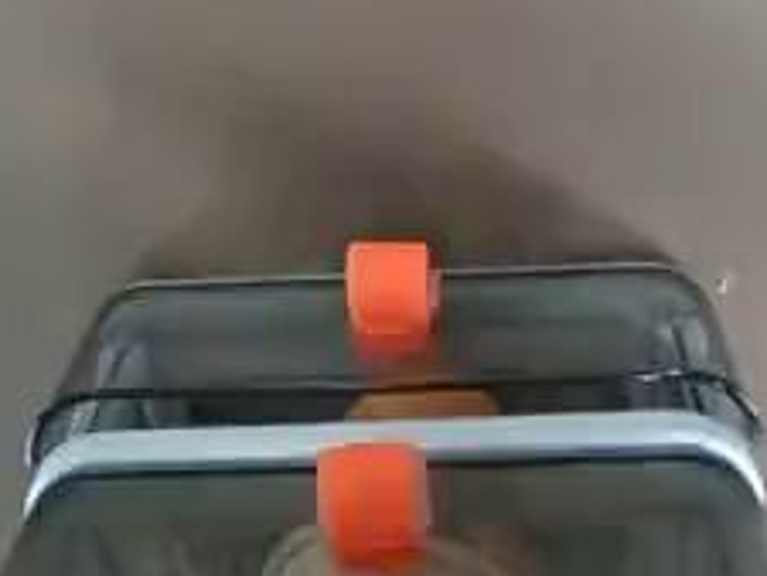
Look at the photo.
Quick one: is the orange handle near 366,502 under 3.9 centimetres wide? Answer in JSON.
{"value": true}

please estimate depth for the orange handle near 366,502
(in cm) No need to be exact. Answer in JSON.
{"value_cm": 20}

